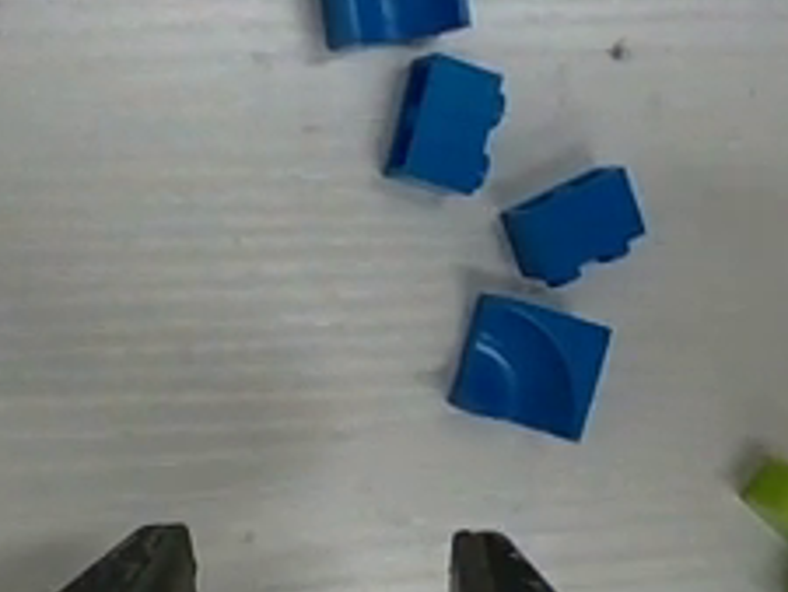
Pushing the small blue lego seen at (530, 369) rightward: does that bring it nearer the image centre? no
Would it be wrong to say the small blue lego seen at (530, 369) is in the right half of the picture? no
